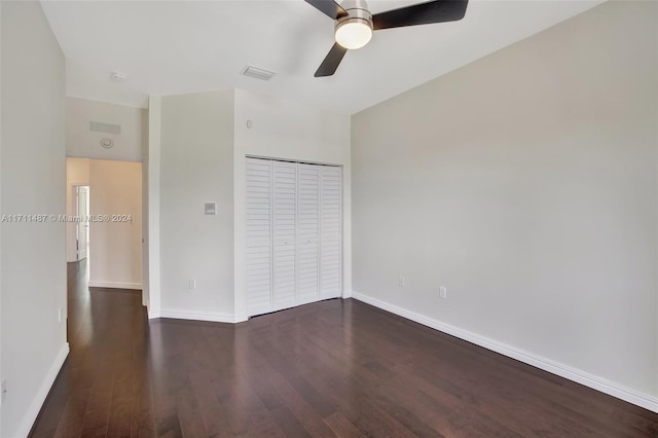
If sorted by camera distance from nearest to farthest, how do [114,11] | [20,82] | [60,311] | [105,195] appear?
[20,82], [114,11], [60,311], [105,195]

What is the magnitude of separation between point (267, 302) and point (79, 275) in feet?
15.9

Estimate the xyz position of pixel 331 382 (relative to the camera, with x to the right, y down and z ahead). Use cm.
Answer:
(2, 127, 229)

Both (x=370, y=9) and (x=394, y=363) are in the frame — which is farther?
(x=394, y=363)

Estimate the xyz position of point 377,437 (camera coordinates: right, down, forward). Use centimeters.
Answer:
(29, 128, 174)

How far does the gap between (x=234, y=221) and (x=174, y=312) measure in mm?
1373

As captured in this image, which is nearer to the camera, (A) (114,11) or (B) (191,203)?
(A) (114,11)

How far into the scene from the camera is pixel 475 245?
2932 mm

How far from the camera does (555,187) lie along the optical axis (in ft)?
7.84

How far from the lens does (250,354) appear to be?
2742 millimetres

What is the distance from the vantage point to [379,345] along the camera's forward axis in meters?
2.91

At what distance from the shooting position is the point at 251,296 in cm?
371

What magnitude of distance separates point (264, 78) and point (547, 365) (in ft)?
12.4

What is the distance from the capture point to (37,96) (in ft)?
6.65

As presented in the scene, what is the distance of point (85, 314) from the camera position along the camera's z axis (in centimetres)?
381

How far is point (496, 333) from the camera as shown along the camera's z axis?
279 centimetres

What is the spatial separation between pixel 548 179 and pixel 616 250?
2.23 feet

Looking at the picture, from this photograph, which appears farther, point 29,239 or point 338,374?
point 338,374

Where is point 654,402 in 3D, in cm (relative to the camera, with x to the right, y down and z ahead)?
(215, 121, 196)

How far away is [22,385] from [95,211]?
4183mm

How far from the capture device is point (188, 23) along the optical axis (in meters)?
2.26

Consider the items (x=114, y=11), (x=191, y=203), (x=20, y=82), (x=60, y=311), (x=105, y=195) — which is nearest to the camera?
(x=20, y=82)

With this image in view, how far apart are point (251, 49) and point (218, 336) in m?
2.83
